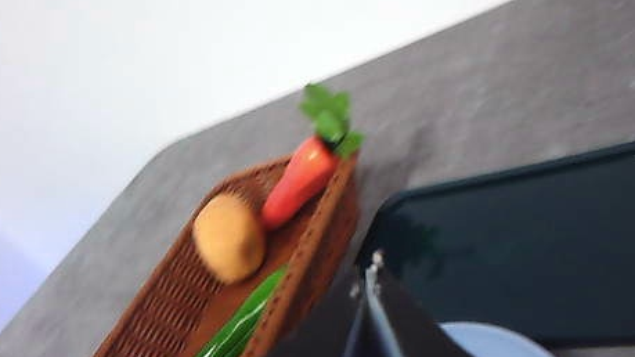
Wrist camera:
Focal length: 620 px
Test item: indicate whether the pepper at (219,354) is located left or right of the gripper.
left

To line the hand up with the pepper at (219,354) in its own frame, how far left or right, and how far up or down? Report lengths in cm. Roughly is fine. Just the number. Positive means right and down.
(-11, 23)

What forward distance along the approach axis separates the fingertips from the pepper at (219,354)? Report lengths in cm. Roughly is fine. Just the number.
27

